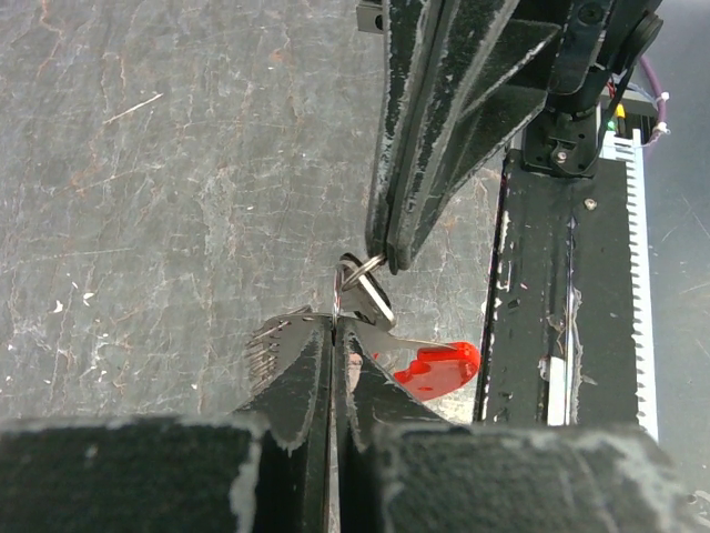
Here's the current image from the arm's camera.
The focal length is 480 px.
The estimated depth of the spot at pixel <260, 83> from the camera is 52.2 cm.
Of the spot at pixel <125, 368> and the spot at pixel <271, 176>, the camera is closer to the spot at pixel <125, 368>.
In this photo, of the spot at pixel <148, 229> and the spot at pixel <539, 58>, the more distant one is the spot at pixel <148, 229>.
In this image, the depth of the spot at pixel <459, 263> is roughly 42.2 cm.
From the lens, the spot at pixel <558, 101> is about 48.2 cm away.
